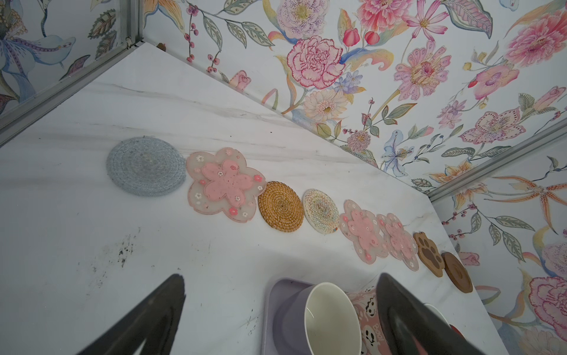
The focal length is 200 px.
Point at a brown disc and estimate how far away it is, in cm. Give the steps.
Pixel: (280, 206)
Edge pixels: (261, 194), (302, 221)
Apparent size = sqrt((302 - 261)**2 + (221 - 194)**2) = 49 px
True size ~ 10.0 cm
Depth = focal length * true size / apparent size = 200 * 10.0 / 49 = 40.8 cm
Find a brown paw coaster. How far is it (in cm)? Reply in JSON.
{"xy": [428, 252], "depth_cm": 59.5}
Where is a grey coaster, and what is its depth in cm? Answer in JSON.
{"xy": [144, 161], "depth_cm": 31.7}
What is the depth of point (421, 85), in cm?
58.9
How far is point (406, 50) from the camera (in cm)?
52.5
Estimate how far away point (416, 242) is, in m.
0.597
